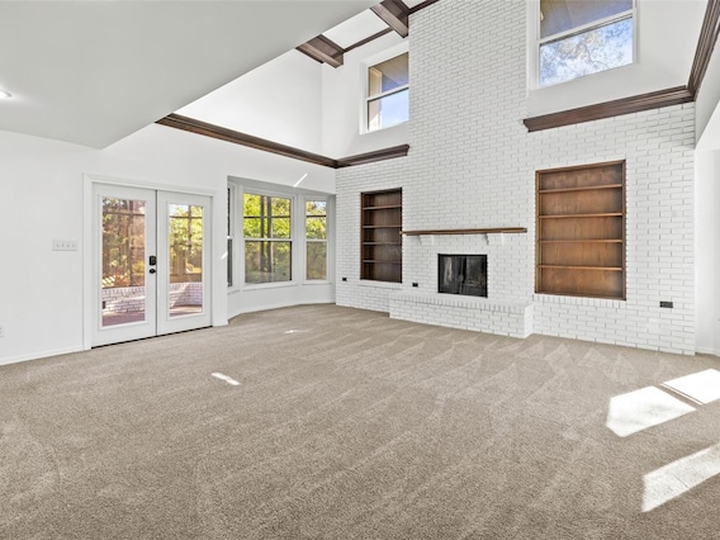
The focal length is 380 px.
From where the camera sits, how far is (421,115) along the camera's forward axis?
6397mm

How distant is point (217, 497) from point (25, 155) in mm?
4191

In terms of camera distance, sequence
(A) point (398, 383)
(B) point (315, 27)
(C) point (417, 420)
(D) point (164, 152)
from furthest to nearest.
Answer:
1. (D) point (164, 152)
2. (A) point (398, 383)
3. (C) point (417, 420)
4. (B) point (315, 27)

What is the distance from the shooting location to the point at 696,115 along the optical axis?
400cm

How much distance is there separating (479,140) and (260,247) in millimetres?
4424

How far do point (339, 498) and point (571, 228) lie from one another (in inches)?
185

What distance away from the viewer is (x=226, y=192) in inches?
231

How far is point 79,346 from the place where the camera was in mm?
4431

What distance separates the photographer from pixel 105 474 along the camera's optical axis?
1.98 metres

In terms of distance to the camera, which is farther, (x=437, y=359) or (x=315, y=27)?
(x=437, y=359)

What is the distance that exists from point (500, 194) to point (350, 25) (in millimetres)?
4460

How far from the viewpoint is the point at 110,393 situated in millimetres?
3101

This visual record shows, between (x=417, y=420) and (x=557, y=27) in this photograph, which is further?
(x=557, y=27)

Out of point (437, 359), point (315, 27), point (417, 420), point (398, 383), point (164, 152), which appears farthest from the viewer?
point (164, 152)

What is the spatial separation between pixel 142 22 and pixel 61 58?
2.61 ft

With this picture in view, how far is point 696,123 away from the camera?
3998 mm

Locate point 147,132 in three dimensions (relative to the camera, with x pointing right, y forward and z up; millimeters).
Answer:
(-2715, 4938, 1761)

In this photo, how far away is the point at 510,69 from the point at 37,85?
5.34 meters

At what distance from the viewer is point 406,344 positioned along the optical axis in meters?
4.68

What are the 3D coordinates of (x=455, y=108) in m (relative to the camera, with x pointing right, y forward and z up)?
(1.50, 5.93, 2.52)

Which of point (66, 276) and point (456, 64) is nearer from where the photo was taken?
point (66, 276)

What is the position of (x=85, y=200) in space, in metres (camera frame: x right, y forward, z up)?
(-3.14, 4.43, 0.79)

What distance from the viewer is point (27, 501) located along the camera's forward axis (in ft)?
5.81
